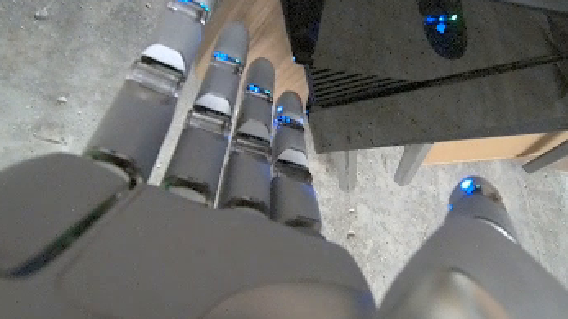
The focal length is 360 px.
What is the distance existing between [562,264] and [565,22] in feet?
1.986

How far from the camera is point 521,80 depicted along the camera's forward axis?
0.136 meters

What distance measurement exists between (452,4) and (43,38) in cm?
28.5

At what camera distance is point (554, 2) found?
0.105 metres

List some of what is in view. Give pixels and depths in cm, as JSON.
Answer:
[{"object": "router", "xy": [536, 22], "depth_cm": 11.2}]

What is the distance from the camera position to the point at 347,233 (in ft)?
1.193

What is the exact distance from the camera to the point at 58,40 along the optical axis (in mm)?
279

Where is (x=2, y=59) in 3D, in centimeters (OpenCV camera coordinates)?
(-19.0, -6.4, 26.0)

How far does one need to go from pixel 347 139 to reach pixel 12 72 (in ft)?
0.774

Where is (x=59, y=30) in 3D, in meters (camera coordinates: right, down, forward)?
(-0.167, -0.091, 0.281)

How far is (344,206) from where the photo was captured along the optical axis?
0.369 m

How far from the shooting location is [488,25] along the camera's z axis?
4.52 inches

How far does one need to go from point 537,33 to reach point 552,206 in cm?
62.4

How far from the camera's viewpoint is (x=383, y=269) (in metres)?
0.375

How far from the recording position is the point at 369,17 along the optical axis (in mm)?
116
